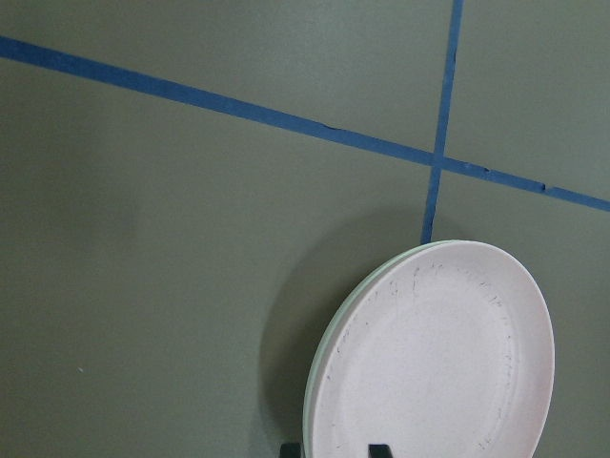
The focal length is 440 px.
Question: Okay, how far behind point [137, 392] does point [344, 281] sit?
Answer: It's 5.4 cm deeper.

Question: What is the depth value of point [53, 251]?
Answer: Its depth is about 23.3 cm.

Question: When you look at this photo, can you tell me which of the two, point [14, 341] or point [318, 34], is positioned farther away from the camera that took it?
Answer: Point [318, 34] sits farther back.

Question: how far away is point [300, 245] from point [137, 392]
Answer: About 13.2 cm, straight-line.

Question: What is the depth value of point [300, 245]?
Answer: Point [300, 245] sits about 29.5 cm away.

